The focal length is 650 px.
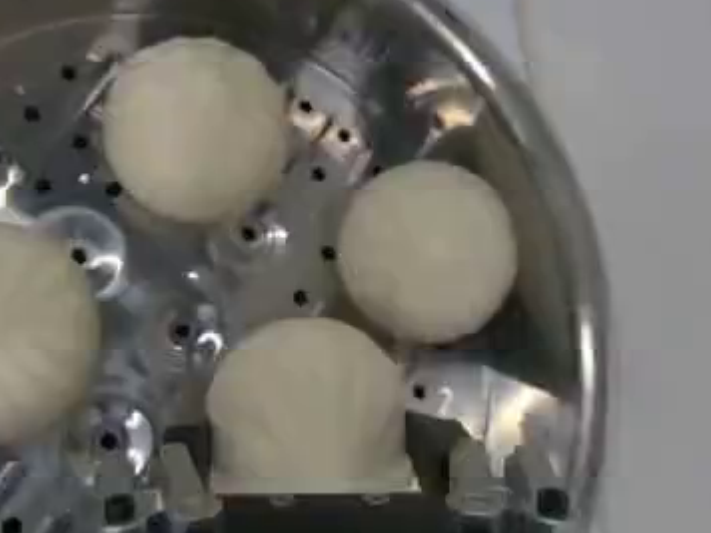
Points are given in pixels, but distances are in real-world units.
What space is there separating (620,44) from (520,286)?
303 millimetres

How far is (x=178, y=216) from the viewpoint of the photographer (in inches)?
9.83

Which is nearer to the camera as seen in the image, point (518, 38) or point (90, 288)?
point (90, 288)

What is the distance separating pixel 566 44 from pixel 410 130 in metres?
0.288

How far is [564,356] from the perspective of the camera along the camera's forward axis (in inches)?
9.92

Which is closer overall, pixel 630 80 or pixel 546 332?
pixel 546 332

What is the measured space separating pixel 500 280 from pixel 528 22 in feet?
1.210

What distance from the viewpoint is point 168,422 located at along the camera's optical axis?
24.6 centimetres

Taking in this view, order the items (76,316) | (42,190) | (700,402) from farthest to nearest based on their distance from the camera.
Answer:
(700,402) → (42,190) → (76,316)

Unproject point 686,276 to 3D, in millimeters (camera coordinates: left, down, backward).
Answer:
(-217, 7, -456)

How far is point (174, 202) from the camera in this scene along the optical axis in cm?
24.3

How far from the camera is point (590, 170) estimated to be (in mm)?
491

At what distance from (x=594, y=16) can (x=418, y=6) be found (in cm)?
31.0

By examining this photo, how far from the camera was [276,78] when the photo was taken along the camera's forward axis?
29.5 centimetres

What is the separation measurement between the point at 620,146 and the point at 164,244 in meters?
0.353

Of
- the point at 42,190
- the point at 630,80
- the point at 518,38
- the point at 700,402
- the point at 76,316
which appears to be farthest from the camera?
the point at 518,38

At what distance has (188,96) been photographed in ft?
0.757

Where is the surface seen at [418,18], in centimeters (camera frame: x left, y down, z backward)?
(-2.3, -9.5, -25.6)

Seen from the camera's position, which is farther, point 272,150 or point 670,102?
point 670,102

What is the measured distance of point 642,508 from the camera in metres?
0.442

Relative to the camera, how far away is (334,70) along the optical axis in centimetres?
29.7

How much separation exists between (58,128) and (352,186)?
0.129m

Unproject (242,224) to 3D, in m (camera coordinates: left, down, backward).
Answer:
(0.049, -0.018, -0.277)
